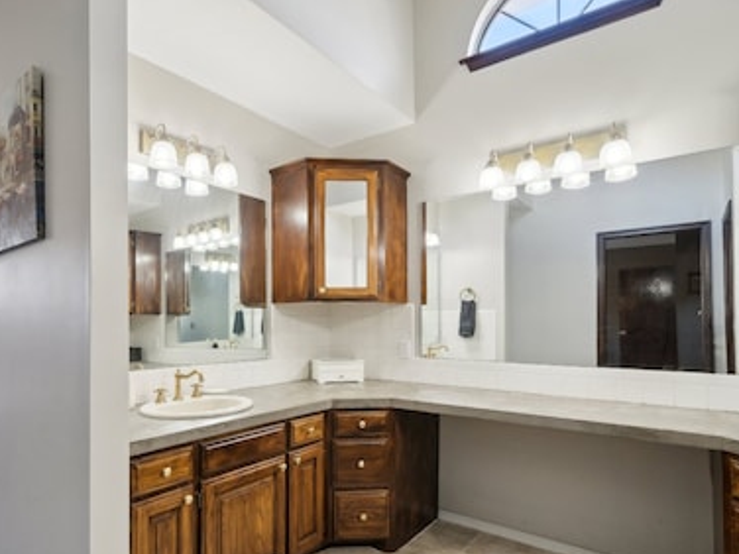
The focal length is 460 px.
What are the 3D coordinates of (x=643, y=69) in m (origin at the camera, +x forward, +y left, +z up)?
(2.48, -1.22, 0.93)

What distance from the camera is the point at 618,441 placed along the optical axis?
241cm

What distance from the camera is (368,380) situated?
9.91ft

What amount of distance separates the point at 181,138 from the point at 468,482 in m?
2.53

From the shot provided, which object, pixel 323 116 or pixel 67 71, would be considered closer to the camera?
pixel 67 71

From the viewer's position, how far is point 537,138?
268cm

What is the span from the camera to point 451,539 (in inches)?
99.7

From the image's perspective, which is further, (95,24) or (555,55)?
(555,55)

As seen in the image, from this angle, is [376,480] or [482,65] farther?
[482,65]

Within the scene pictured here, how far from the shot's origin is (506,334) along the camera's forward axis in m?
2.69

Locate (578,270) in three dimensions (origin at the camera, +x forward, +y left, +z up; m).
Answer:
(2.52, -1.01, 0.01)

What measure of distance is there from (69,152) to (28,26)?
1.94 feet

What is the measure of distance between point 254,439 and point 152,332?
80 centimetres

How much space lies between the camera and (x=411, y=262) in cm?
301

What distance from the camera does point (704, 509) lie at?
218 cm

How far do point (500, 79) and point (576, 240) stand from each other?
3.28 feet

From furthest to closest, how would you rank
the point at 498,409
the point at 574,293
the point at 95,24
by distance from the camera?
the point at 574,293 > the point at 498,409 > the point at 95,24

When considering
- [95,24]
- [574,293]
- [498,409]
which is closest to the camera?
[95,24]

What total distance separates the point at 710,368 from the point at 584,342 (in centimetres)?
48

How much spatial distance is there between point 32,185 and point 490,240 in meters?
2.24

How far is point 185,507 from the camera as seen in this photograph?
1.52m

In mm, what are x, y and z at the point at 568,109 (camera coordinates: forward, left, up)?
(2621, -960, 821)

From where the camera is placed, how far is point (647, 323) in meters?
2.36
